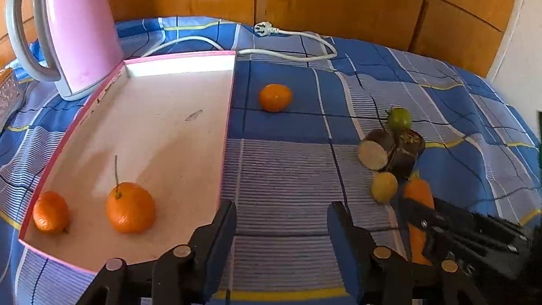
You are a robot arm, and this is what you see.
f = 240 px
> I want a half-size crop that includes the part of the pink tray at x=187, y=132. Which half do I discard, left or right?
right
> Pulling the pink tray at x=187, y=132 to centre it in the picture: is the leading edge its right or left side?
right
